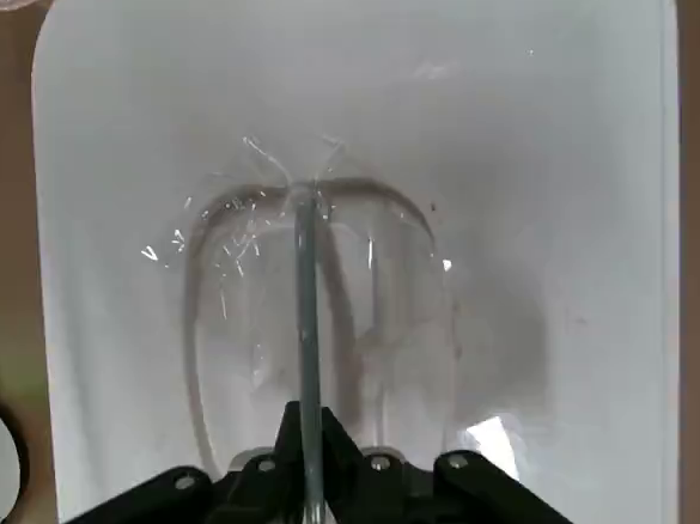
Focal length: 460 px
The spot at pixel [81, 521] and the spot at pixel [604, 382]: which one is nearer to the camera? The spot at pixel [81, 521].
Estimate the distance from the camera to the spot at pixel [254, 28]. Report lengths in cm. Round it. 19 centimetres.
Please give distance of the spot at pixel [99, 64] from the spot at pixel [81, 521]. Report lengths in cm. Round it. 18 centimetres.
